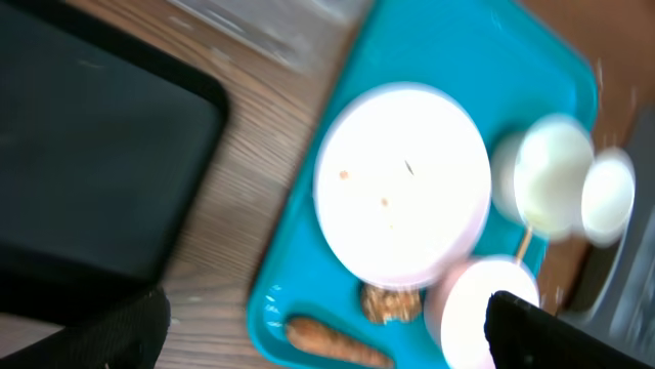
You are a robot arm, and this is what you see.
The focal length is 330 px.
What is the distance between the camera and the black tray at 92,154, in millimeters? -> 239 millimeters
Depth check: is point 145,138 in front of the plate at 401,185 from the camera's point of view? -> Yep
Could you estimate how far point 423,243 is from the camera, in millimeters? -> 332 millimeters
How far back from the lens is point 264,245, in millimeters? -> 288 millimeters
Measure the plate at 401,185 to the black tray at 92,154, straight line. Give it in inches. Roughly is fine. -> 10 inches
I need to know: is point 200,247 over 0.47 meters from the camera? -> Nope
